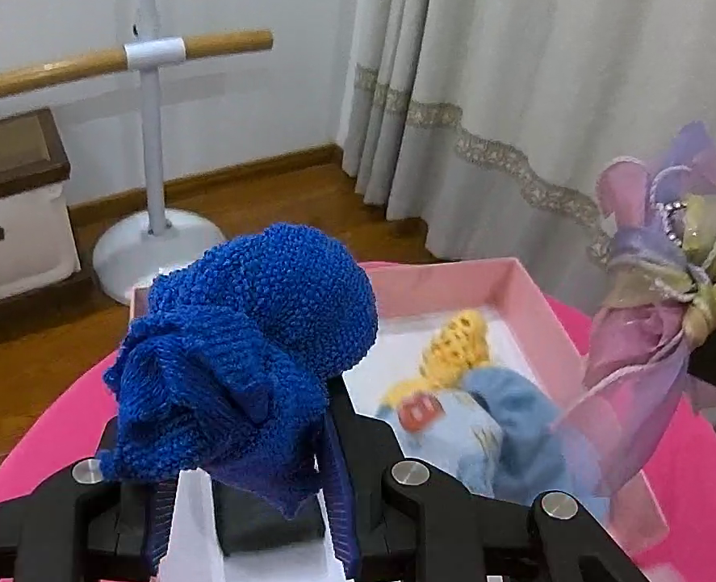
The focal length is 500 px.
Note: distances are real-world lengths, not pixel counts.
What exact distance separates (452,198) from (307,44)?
0.73 meters

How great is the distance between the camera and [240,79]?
155.7 cm

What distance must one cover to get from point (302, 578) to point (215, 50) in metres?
1.09

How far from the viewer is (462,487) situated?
7.9 centimetres

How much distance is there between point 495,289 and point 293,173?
1.59 m

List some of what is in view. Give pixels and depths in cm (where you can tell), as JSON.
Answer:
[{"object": "ballet barre", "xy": [151, 48], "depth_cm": 92.9}, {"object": "round pink table", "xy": [50, 461]}, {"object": "light blue cloth", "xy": [510, 437]}, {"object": "pink box", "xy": [526, 282], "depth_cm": 40.4}, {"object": "sheer fabric", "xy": [680, 266]}, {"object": "yellow knit", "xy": [462, 340], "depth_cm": 34.2}]

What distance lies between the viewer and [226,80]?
5.009ft

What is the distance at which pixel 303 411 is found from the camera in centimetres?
9.6

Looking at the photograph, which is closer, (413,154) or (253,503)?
(253,503)

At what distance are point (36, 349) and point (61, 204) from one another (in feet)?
1.42

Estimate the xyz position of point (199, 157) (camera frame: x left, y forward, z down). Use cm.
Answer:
(54.4, 167.4, -46.8)

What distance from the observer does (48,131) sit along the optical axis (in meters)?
1.06

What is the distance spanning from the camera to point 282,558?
0.26 m

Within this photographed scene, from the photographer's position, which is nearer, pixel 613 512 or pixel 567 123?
pixel 613 512

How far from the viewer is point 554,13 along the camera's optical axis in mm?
1089

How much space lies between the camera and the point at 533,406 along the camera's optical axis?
0.29 meters

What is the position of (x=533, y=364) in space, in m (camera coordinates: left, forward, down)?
(-0.144, 0.395, 0.060)

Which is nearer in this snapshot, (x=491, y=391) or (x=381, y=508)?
(x=381, y=508)
